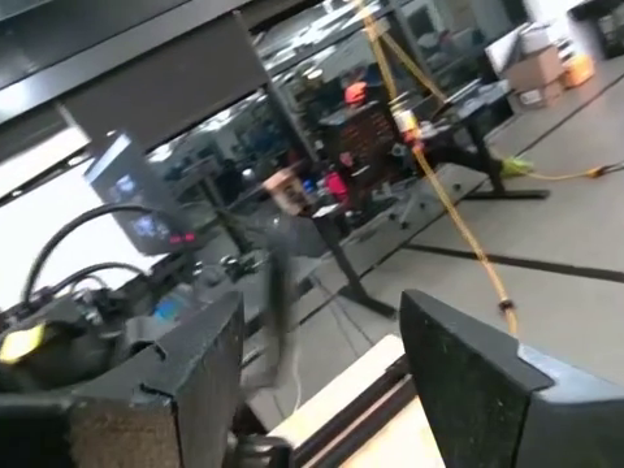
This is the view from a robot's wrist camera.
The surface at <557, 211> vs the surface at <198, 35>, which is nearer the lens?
the surface at <557, 211>

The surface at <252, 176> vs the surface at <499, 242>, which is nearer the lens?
the surface at <499, 242>

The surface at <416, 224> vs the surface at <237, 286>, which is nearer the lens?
the surface at <237, 286>

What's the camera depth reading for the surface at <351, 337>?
about 2.52m

